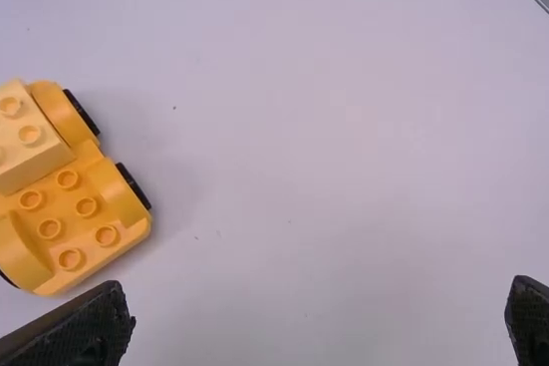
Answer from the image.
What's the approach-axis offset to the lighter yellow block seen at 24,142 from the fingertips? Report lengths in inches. Roughly 2.9 inches.
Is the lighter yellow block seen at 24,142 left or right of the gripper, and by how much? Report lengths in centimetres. Around 11.8 centimetres left.
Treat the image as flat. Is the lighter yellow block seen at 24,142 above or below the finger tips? The lighter yellow block seen at 24,142 appears above the finger tips in the image.
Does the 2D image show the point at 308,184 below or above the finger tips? In the 2D image, the point at 308,184 is above the finger tips.
